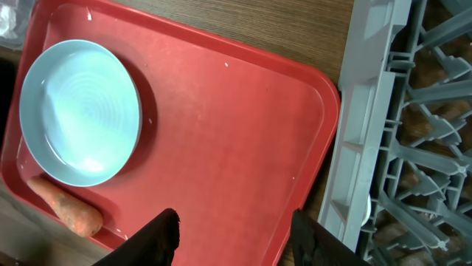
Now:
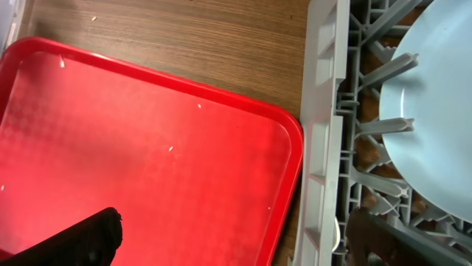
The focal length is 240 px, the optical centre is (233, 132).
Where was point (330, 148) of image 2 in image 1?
[373, 111]
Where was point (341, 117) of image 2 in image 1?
[393, 74]
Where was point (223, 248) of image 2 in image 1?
[243, 214]
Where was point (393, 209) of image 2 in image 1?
[439, 191]
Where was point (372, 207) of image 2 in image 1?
[412, 187]
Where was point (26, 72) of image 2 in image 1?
[56, 24]
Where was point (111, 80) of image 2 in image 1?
[137, 35]
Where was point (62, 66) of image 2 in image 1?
[89, 18]
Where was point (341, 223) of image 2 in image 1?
[373, 200]
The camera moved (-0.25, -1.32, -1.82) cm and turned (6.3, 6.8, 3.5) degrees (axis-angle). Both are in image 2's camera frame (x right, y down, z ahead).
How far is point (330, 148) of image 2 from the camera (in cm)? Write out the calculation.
In image 1: (373, 111)
Lens distortion: small
With the camera's turn undone = (373, 111) rotated by (-6.3, -6.8, -3.5) degrees = (336, 131)
Shift in y = 131 - 148 = -17 px
Pixels from centre = 131 - 132 = -1 px
Depth = (focal length · move down - pixels from centre · move ahead) / shift = (240 · (-1.32) - (-1) · (-1.82)) / (-17) = (-316.8 - 1.82) / (-17) = -318.62 / (-17) = 18.7 cm
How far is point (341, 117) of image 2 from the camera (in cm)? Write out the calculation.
In image 1: (393, 74)
Lens distortion: small
With the camera's turn undone = (393, 74) rotated by (-6.3, -6.8, -3.5) degrees = (349, 96)
Shift in y = 96 - 117 = -21 px
Pixels from centre = 96 - 132 = -36 px
Depth = (focal length · move down - pixels from centre · move ahead) / shift = (240 · (-1.32) - (-36) · (-1.82)) / (-21) = (-316.8 - 65.52) / (-21) = -382.32 / (-21) = 18.2 cm
